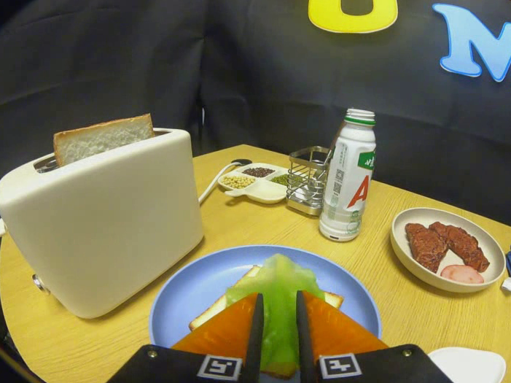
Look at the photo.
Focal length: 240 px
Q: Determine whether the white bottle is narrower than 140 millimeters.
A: yes
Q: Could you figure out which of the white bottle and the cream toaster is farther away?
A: the white bottle
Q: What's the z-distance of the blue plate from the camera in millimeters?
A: 217 millimeters
